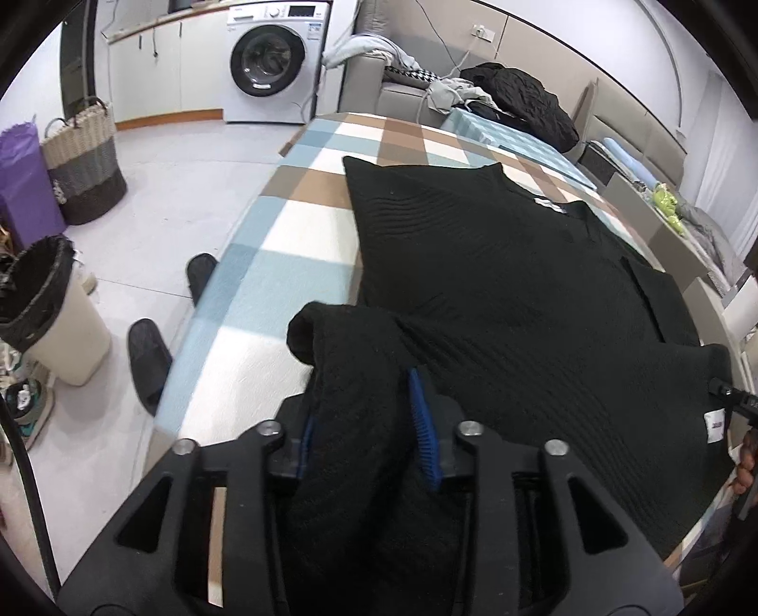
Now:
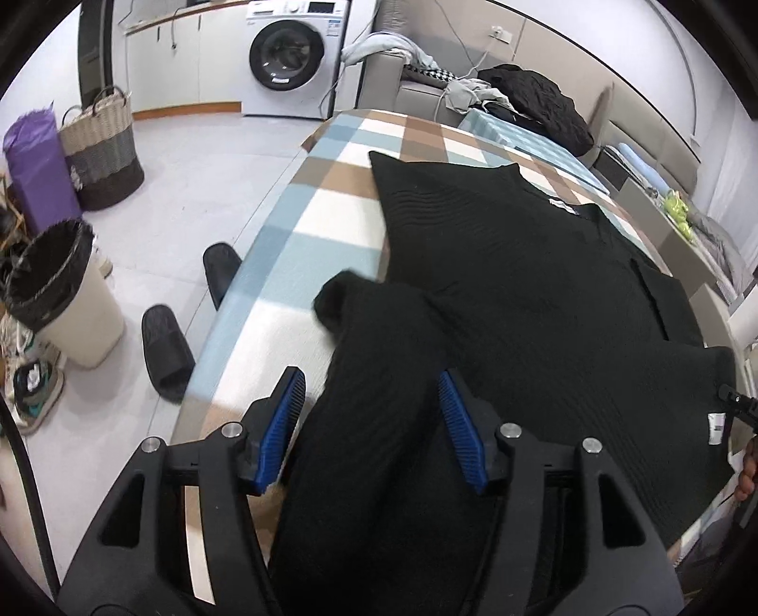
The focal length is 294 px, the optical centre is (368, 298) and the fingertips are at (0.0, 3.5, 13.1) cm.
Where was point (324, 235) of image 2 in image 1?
[293, 251]
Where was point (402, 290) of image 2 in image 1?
[374, 315]
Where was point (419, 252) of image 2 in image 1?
[395, 265]
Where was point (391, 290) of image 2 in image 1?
[362, 318]
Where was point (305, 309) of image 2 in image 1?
[272, 334]
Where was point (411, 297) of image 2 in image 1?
[385, 321]
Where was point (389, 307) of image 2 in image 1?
[361, 335]
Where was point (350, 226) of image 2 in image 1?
[321, 239]
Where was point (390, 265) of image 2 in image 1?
[363, 280]
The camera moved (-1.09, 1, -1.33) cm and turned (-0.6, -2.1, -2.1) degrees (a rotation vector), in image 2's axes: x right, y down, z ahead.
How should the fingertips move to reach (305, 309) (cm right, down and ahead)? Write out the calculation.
In image 1: (272, 334)
Lens distortion: too large to triangulate
Depth by eye: about 17.0 cm
Right of the camera = (x - centre x) * depth / focal length = (305 - 368) * 17.0 / 294 = -3.6 cm
Down from the camera = (y - centre y) * depth / focal length = (309 - 298) * 17.0 / 294 = 0.6 cm
From the fingertips = (right, down, depth) - fingertips = (-3.6, 0.6, 17.0) - (0.0, 3.5, 13.1) = (-3.6, -2.9, 3.9) cm
Would the fingertips close on that exact spot? no
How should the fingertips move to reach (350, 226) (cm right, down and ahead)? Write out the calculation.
In image 1: (321, 239)
Lens distortion: small
Without the rotation = (321, 239) rotated by (0.6, 2.1, 2.1) degrees = (334, 235)
Disparity in x = 334 - 350 = -16 px
Pixels from centre = 334 - 368 = -34 px
Depth = (focal length * move right - pixels from centre * move ahead) / disparity = (294 * (-1.09) - (-34) * (-1.33)) / (-16) = (-320.46 - 45.22) / (-16) = -365.68 / (-16) = 22.9 cm
Right of the camera = (x - centre x) * depth / focal length = (350 - 368) * 22.9 / 294 = -1.4 cm
Down from the camera = (y - centre y) * depth / focal length = (226 - 298) * 22.9 / 294 = -5.6 cm
From the fingertips = (right, down, depth) - fingertips = (-1.4, -5.6, 22.9) - (0.0, 3.5, 13.1) = (-1.4, -9.1, 9.8) cm
Would the fingertips close on that exact spot? no
